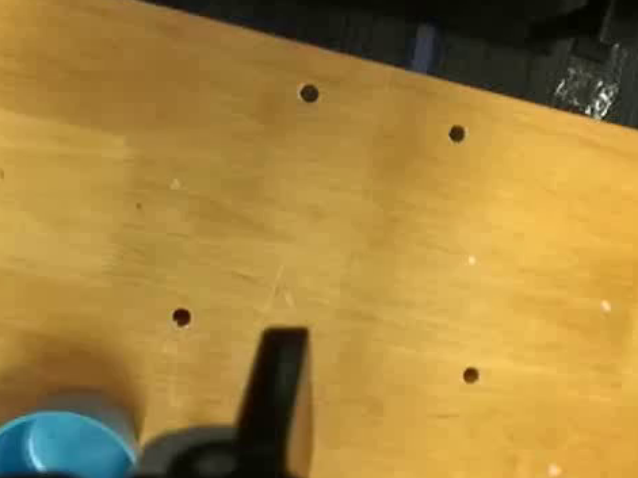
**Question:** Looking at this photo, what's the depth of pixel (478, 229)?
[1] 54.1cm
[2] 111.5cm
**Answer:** 1

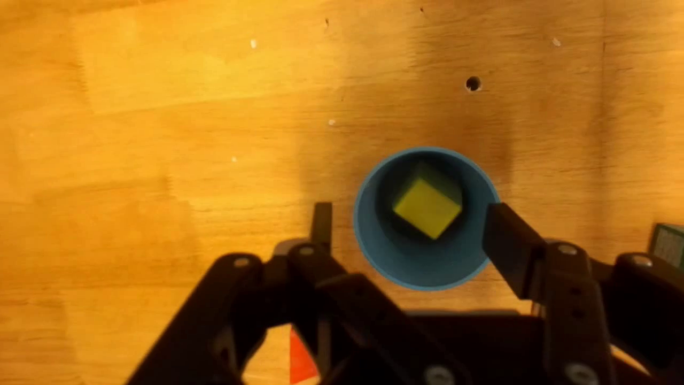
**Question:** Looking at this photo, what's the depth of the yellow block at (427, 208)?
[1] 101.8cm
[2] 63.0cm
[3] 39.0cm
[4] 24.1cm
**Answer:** 4

